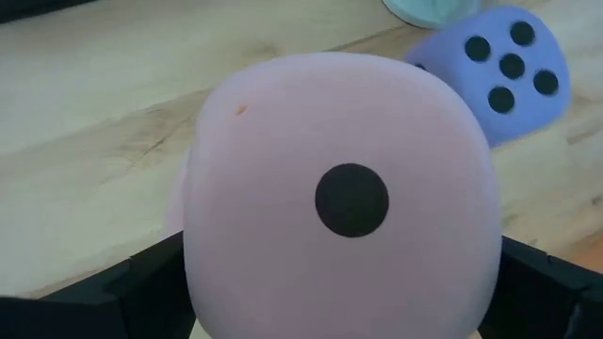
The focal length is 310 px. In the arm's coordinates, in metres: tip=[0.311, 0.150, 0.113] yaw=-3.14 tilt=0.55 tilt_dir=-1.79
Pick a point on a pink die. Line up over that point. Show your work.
Pink die: at (337, 196)
Where the gripper would land: (331, 225)
Error right in the picture ≈ -0.008 m
Error up in the picture ≈ 0.006 m
Picture right, in the arm's axes = (cos(yaw), sin(yaw)) = (cos(-3.14), sin(-3.14)) = (-1.000, -0.002)
Picture up, in the arm's axes = (-sin(yaw), cos(yaw)) = (0.002, -1.000)
Move = error right × picture right + error up × picture up = -0.008 × (-1.000, -0.002) + 0.006 × (0.002, -1.000) = (0.008, -0.006) m
Target = tip + move = (0.311, 0.150) + (0.008, -0.006) = (0.319, 0.144) m
Distance to move = √(0.008² + (-0.006)²) = 0.010 m
Already lined up (within 0.02 m)? 0.010 < 0.02, so yes
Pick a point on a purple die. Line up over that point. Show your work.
Purple die: at (495, 55)
Where the gripper would land: (331, 225)
Error right in the picture ≈ 0.107 m
Error up in the picture ≈ 0.099 m
Picture right, in the arm's axes = (cos(yaw), sin(yaw)) = (cos(-3.14), sin(-3.14)) = (-1.000, -0.002)
Picture up, in the arm's axes = (-sin(yaw), cos(yaw)) = (0.002, -1.000)
Move = error right × picture right + error up × picture up = 0.107 × (-1.000, -0.002) + 0.099 × (0.002, -1.000) = (-0.107, -0.099) m
Target = tip + move = (0.311, 0.150) + (-0.107, -0.099) = (0.204, 0.051) m
Distance to move = √((-0.107)² + (-0.099)²) = 0.146 m
Already lined up (within 0.02 m)? 0.146 ≥ 0.02, so no
